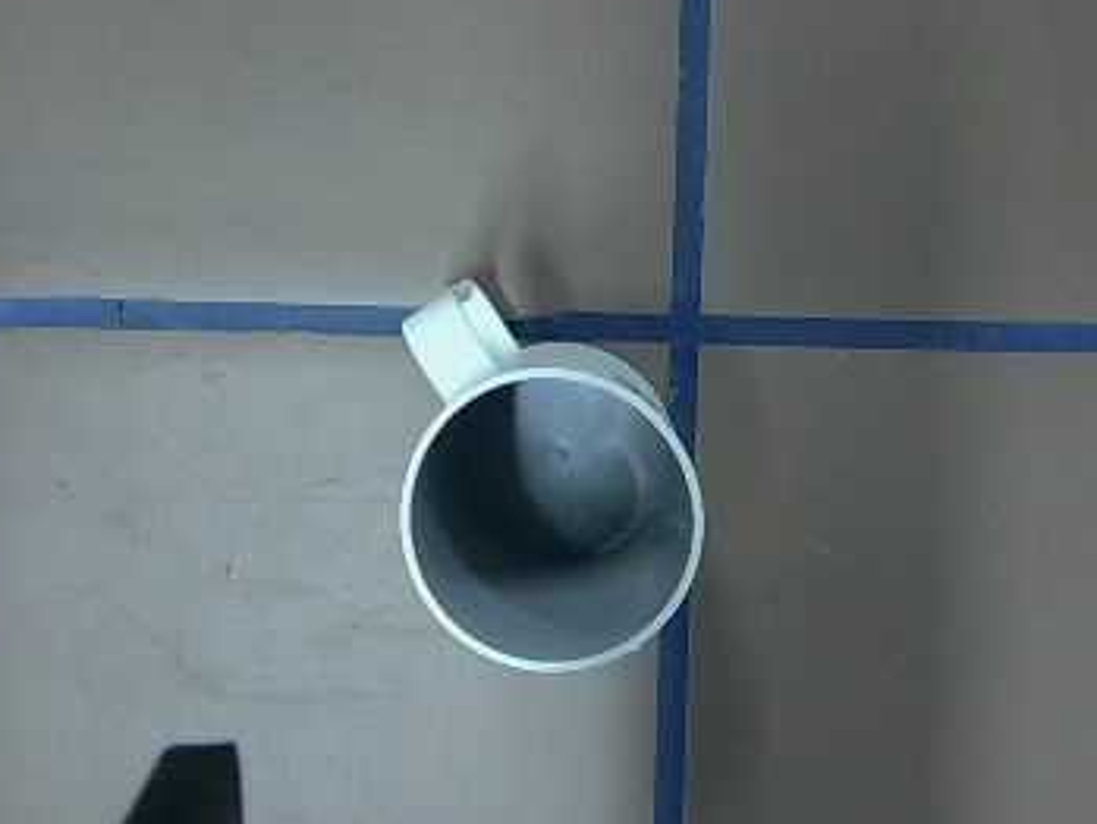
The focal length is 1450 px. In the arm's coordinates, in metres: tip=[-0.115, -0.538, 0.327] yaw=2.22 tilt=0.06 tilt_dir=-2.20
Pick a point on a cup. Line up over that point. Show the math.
Cup: pixel (548, 501)
Going straight down, the gripper lands at: (618, 384)
Gap right in the image ≈ -0.024 m
Gap up in the image ≈ -0.040 m
Image right, in the arm's axes = (cos(yaw), sin(yaw)) = (cos(2.22), sin(2.22)) = (-0.605, 0.797)
Image up, in the arm's axes = (-sin(yaw), cos(yaw)) = (-0.797, -0.605)
Move = gap right × image right + gap up × image up = -0.024 × (-0.605, 0.797) + (-0.040) × (-0.797, -0.605) = (0.046, 0.005) m
Goal = tip + move = (-0.115, -0.538) + (0.046, 0.005) = (-0.069, -0.533) m
Length of the move = √(0.046² + 0.005²) = 0.046 m
Lined up to begin with (within 0.02 m)? 0.046 ≥ 0.02, so no
